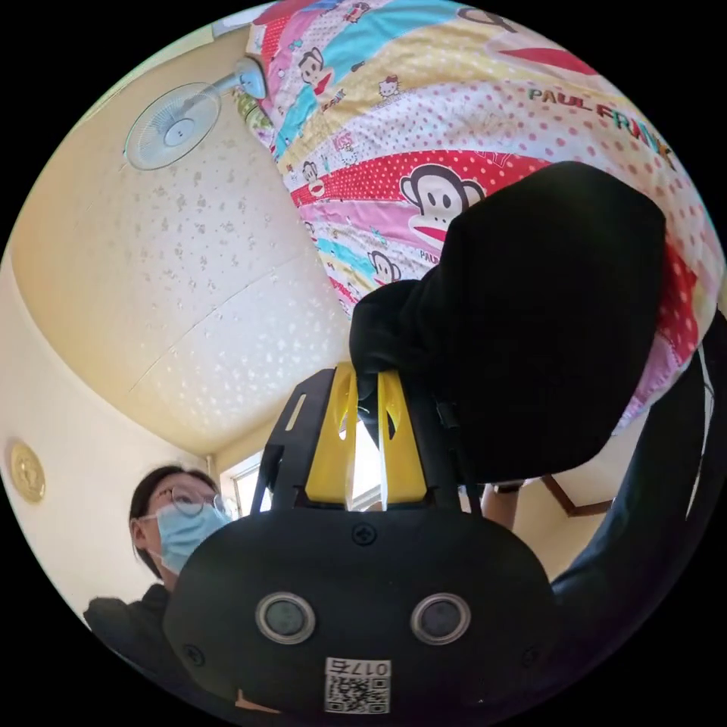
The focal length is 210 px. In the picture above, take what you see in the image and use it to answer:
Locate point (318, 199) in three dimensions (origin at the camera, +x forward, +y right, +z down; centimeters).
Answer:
(66.4, -17.9, -67.3)

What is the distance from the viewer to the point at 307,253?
116.3 cm

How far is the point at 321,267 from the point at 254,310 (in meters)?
0.52

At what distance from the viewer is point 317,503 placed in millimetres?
58

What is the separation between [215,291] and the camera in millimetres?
1053

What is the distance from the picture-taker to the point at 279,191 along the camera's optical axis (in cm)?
84.4

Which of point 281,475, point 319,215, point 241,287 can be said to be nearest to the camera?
point 281,475

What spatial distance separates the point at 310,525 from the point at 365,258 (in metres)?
0.71

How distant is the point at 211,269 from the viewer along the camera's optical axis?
958 mm

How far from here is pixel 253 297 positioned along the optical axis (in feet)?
3.92

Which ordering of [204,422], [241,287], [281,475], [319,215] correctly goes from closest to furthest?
[281,475]
[319,215]
[241,287]
[204,422]

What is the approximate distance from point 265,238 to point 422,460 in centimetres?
134.3

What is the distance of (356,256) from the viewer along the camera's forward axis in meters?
0.70

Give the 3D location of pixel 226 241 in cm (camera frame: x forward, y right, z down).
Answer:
(89.8, -76.0, -71.5)

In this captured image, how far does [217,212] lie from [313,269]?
2.250 feet

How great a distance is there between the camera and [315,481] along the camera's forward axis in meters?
0.06

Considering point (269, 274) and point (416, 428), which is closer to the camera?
point (416, 428)

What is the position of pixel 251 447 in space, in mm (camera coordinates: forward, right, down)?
(1895, -1150, 788)

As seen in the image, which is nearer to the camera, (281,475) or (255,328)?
(281,475)

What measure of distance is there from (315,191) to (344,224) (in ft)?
0.71

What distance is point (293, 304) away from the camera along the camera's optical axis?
1357 millimetres

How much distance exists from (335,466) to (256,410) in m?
2.07

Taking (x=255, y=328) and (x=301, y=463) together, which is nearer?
(x=301, y=463)
